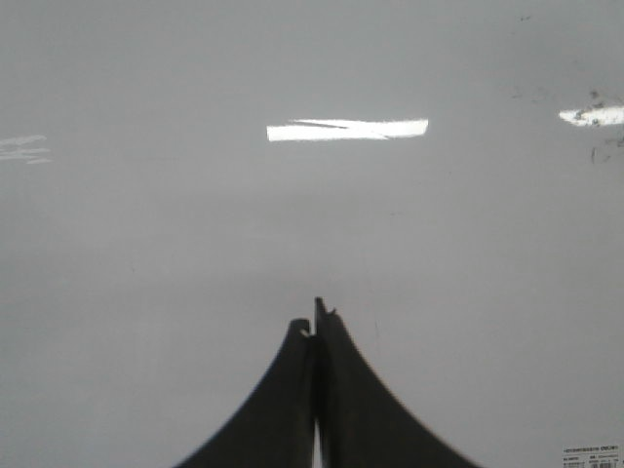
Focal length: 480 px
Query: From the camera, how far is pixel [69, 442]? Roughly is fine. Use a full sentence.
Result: In camera coordinates, pixel [69, 442] has a depth of 41 centimeters.
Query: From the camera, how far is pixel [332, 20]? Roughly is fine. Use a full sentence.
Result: In camera coordinates, pixel [332, 20] has a depth of 38 centimeters.
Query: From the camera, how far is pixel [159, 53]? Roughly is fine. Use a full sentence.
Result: In camera coordinates, pixel [159, 53] has a depth of 38 centimeters.
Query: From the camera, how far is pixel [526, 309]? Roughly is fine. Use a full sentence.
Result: In camera coordinates, pixel [526, 309] has a depth of 40 centimeters.
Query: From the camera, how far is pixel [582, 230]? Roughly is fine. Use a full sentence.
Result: In camera coordinates, pixel [582, 230] has a depth of 39 centimeters.
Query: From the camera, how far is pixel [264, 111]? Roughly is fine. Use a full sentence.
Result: In camera coordinates, pixel [264, 111] has a depth of 38 centimeters.
